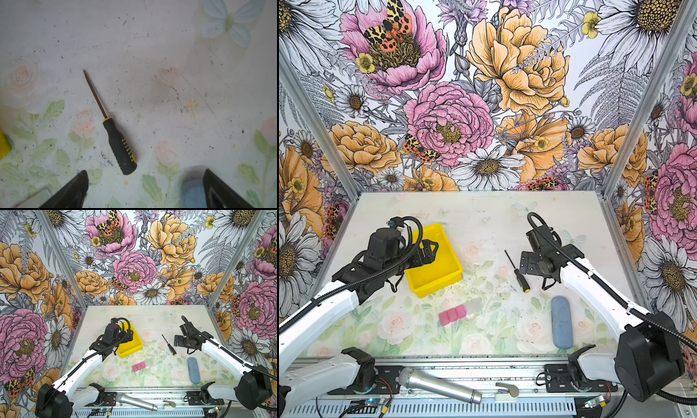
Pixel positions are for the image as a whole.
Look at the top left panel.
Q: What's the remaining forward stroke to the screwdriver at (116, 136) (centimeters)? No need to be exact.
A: 9 cm forward.
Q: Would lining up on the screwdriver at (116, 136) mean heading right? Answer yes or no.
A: no
